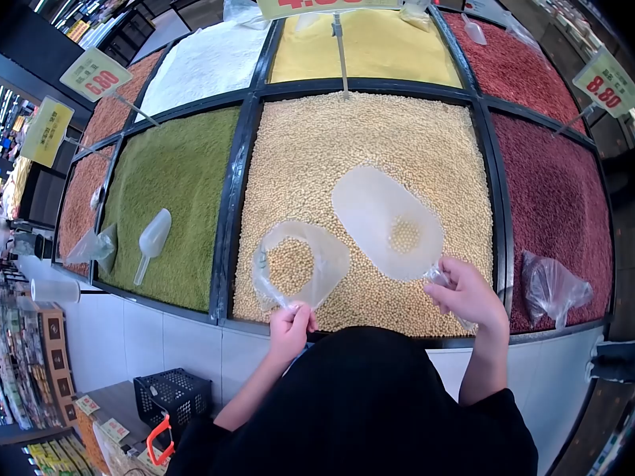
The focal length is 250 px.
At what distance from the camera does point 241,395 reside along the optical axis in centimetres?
36.1

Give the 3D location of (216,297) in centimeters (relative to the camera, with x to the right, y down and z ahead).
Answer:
(-28.3, 16.6, 63.4)

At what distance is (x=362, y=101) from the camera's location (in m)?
0.67

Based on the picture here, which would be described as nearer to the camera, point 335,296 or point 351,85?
point 335,296

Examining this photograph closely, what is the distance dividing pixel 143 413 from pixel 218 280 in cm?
138.3

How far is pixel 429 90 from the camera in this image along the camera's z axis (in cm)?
65.5

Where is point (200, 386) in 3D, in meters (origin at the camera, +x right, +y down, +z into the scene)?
(-0.752, 0.959, 1.236)

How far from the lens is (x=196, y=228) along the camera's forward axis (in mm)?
696

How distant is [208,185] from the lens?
712mm

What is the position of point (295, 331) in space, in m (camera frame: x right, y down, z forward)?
(-0.035, 0.153, 0.379)

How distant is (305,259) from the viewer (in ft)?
1.93

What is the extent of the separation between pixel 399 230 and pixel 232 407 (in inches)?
17.51

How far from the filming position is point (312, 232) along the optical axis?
51.2 centimetres

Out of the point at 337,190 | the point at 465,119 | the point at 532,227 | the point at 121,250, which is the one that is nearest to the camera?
the point at 337,190

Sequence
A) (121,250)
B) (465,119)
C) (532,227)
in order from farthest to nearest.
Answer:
1. (121,250)
2. (465,119)
3. (532,227)

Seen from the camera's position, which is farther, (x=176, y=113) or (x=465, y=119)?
(x=176, y=113)

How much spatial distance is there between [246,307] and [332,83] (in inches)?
29.63

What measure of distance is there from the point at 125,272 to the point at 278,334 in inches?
30.23

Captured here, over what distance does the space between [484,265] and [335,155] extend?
50.5 centimetres

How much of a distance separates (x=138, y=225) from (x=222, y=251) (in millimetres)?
361

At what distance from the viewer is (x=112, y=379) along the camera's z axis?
53.83 inches

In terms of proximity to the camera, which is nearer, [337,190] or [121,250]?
[337,190]

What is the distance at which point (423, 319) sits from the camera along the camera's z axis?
0.56m
